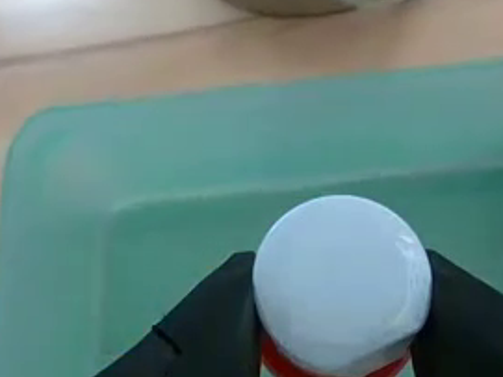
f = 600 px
> For a 50 millimetres opening, is the white cap at (342, 270) narrow enough? (Y/N)
Y
> Work out how far the white cap at (342, 270) is from the camera's viewpoint. Give it in mm. A rough figure will do. Digits only.
90
